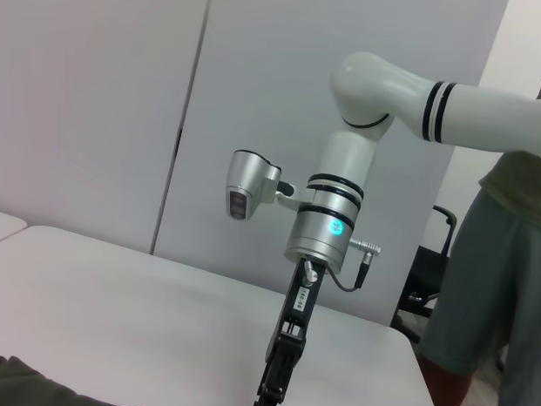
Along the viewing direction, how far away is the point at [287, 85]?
0.748 metres, roughly.

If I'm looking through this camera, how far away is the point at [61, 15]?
It's 0.737 metres away.

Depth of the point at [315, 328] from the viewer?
That's 0.724 metres.

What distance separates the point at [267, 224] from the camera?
Looks like 0.798 metres.

